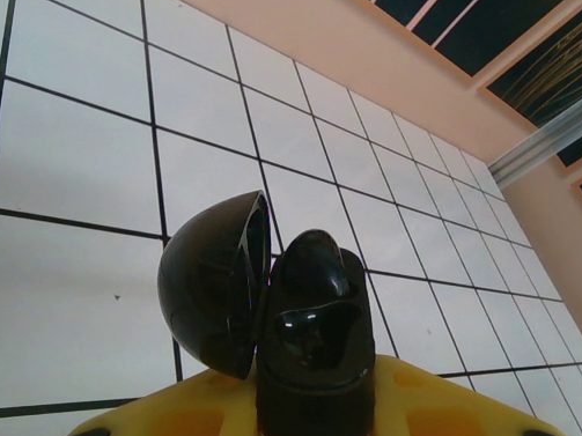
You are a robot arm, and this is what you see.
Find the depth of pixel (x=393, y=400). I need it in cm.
Roughly 7.1 cm.
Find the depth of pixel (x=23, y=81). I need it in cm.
Roughly 29.4 cm.
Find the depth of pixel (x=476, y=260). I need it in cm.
Roughly 59.6 cm.
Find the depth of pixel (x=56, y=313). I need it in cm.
Roughly 22.9 cm.
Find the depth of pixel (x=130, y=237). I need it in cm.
Roughly 28.1 cm.
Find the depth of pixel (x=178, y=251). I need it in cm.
Roughly 7.9 cm.
